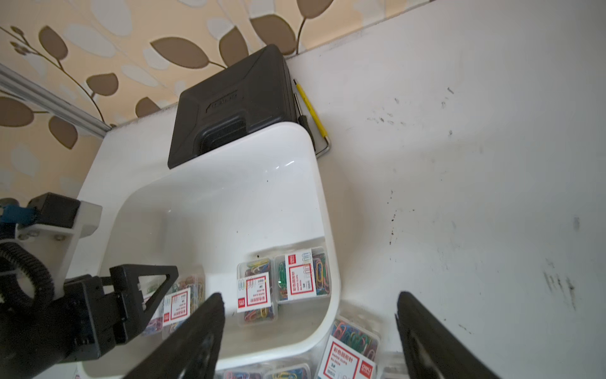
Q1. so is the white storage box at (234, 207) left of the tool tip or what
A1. Yep.

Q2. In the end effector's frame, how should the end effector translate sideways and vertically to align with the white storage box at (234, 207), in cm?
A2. Left: 12.2 cm, down: 9.8 cm.

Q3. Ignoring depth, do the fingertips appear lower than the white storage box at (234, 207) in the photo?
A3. Yep.

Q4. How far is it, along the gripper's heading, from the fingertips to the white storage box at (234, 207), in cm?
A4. 23.6 cm.

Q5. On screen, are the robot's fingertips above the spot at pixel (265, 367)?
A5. Yep.

